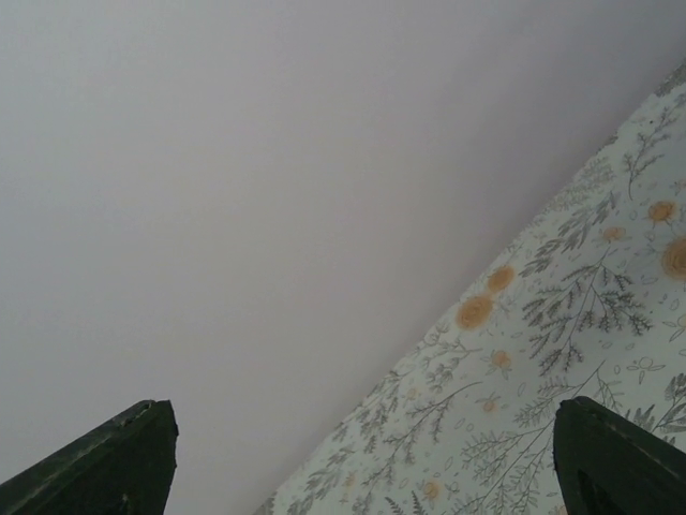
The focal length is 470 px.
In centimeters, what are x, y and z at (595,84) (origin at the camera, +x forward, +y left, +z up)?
(43.6, -24.3, 16.6)

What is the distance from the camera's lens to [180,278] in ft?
1.324

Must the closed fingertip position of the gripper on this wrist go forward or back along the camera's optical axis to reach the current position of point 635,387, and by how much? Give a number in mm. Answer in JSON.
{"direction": "forward", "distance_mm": 190}

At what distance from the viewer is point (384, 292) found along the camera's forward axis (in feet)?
1.498

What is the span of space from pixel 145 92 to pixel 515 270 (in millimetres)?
349

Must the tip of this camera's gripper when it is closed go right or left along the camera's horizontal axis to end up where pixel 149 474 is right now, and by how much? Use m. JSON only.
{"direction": "left", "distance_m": 0.040}

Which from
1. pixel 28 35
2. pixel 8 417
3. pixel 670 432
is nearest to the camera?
pixel 670 432

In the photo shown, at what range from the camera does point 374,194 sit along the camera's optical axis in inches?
16.53

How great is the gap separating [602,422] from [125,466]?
0.079m

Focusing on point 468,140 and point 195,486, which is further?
point 195,486

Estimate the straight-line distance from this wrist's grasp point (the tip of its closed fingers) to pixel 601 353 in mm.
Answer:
284

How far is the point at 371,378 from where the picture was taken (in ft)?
1.601

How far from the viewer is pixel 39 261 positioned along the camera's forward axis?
372mm

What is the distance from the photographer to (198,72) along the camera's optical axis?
1.161 ft

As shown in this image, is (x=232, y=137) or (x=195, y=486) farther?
(x=195, y=486)

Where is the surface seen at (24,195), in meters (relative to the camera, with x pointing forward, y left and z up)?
(0.355, 0.242, 0.047)

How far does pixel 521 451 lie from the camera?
1.034 ft

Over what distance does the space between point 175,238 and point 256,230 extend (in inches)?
2.66

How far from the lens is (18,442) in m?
0.418

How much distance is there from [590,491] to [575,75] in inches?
17.49

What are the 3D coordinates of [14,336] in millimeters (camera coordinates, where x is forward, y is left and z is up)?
(387, 271, -65)

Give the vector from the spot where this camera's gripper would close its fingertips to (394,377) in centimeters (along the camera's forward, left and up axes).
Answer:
(36.8, -4.8, -8.5)

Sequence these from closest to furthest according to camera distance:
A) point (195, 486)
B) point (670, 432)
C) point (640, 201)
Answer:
point (670, 432), point (640, 201), point (195, 486)

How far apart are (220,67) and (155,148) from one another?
8.1 cm

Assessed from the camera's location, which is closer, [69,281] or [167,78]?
[167,78]

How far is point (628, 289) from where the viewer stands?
332 mm

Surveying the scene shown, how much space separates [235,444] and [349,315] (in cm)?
17.7
